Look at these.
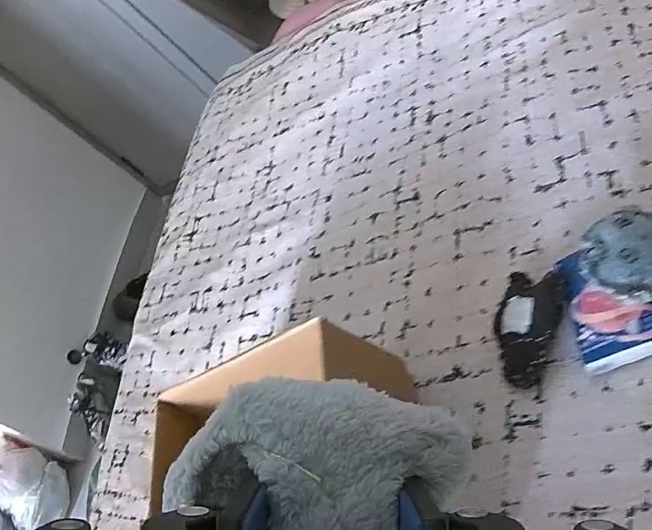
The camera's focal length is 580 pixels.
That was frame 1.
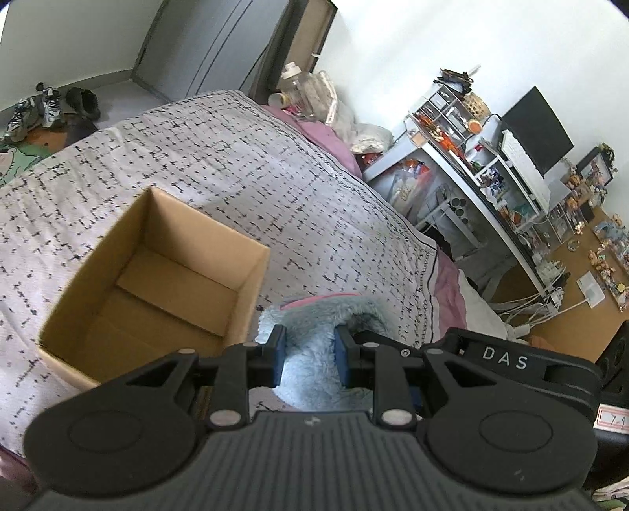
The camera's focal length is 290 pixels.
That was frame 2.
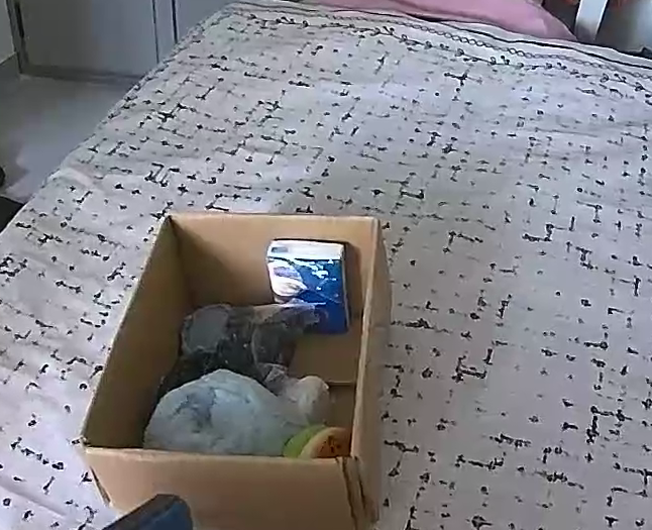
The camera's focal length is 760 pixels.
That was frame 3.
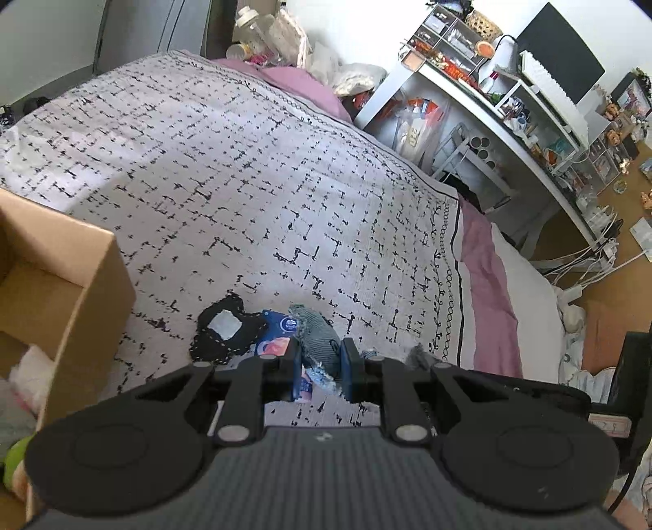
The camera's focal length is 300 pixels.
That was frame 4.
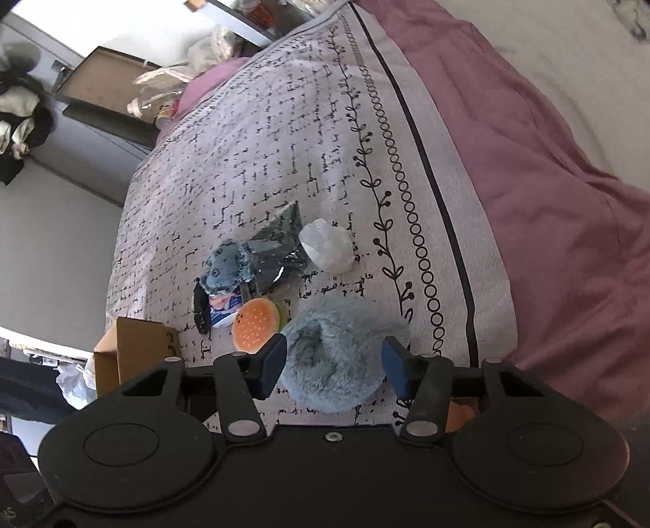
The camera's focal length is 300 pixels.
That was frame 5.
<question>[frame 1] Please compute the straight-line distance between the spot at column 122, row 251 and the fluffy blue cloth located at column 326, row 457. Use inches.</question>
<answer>69.1</answer>
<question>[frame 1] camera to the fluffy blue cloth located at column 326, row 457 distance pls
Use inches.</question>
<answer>4.9</answer>
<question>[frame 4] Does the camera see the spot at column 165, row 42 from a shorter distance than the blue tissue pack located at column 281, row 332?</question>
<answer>No</answer>
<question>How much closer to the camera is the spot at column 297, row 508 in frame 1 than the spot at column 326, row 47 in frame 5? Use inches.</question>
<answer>11.4</answer>
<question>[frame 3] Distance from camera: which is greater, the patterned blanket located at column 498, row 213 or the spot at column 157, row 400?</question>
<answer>patterned blanket located at column 498, row 213</answer>
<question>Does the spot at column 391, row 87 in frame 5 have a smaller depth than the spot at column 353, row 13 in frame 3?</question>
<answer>Yes</answer>
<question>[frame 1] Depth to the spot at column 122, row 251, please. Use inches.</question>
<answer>69.1</answer>
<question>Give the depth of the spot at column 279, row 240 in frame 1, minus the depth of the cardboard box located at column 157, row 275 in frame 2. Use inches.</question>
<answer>9.5</answer>
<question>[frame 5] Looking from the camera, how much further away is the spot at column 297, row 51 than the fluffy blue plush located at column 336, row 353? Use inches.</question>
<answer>10.0</answer>
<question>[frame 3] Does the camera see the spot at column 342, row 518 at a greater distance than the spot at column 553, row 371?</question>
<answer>No</answer>
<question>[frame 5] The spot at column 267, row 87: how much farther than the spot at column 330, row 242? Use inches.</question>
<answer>8.0</answer>
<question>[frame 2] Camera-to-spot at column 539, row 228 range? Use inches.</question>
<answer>41.6</answer>
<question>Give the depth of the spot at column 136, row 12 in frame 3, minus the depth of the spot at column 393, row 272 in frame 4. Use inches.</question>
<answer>51.7</answer>
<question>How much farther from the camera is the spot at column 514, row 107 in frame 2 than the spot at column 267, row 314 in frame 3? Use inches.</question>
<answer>14.7</answer>
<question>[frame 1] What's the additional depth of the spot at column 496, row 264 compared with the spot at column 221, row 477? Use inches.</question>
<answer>9.5</answer>
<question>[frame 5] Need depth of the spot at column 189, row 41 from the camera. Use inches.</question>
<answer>31.9</answer>
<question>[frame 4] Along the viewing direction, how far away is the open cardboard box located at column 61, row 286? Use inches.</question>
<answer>7.5</answer>
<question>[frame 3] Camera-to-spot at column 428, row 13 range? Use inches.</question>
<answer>39.9</answer>
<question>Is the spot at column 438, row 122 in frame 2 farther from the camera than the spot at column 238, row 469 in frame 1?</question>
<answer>Yes</answer>
